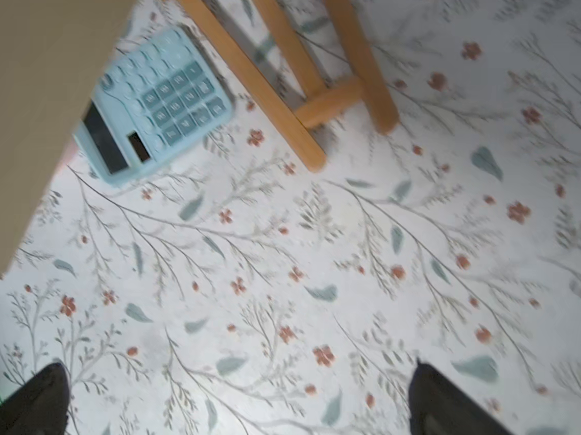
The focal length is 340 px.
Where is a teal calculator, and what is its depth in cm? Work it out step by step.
Pixel: (162, 100)
Endpoints: (82, 150), (209, 68)
Size in the image = √((209 - 82)² + (150 - 68)²) = 151 px
Real size ≈ 14.6 cm
Distance = focal length · real size / size in the image = 340 · 14.6 / 151 = 32.9 cm
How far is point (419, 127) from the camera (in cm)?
31.5
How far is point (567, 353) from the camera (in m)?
0.266
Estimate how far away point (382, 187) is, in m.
0.313
